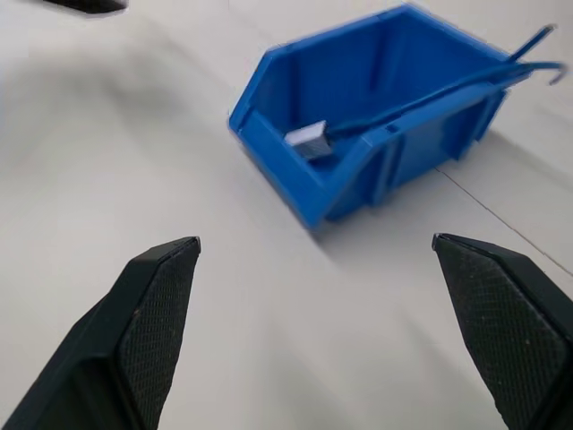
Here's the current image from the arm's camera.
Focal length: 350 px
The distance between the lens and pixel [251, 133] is 0.27 m.
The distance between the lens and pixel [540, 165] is 0.29 m.
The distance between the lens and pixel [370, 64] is 0.30 m.
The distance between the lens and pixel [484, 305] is 0.08 m.
